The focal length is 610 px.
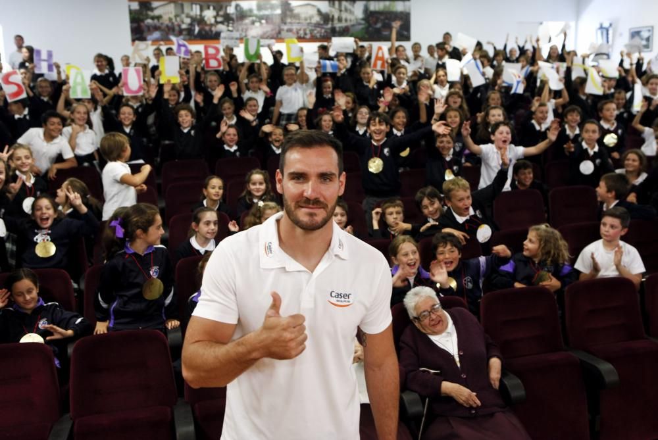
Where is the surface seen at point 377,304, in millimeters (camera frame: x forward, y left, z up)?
(1646, -131, -230)

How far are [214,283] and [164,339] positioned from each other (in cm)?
159

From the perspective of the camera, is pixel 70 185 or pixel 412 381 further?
pixel 70 185

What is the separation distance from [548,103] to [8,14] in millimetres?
10032

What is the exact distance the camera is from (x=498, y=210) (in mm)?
5156

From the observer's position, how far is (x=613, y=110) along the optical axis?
7.00 m

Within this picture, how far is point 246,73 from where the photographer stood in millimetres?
8523

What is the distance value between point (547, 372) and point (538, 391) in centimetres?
11

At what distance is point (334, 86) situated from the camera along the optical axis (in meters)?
8.56

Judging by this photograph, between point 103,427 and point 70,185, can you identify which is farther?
point 70,185

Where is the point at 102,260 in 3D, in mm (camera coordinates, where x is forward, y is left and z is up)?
(4613, 1720, -310)

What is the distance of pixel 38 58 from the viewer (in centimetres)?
726

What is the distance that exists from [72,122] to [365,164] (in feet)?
10.5

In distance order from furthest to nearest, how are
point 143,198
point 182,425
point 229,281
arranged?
point 143,198, point 182,425, point 229,281

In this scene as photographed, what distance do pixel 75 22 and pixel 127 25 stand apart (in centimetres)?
101

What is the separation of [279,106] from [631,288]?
18.0 ft

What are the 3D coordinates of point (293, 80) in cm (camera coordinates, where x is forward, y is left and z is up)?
(815, 48, 187)

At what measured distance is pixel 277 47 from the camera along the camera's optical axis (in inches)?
521

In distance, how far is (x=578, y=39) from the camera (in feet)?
49.8

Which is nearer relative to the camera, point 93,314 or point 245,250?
point 245,250

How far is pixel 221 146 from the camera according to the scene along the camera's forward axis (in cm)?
693

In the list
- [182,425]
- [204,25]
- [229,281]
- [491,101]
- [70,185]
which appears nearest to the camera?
[229,281]

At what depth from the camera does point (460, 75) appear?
915 centimetres
